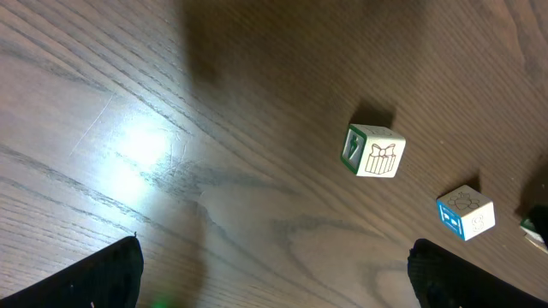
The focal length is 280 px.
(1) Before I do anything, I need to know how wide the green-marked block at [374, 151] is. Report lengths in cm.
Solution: Roughly 4.0cm
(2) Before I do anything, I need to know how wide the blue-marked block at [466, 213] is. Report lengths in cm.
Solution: Roughly 4.5cm
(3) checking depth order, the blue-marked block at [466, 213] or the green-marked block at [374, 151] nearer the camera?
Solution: The green-marked block
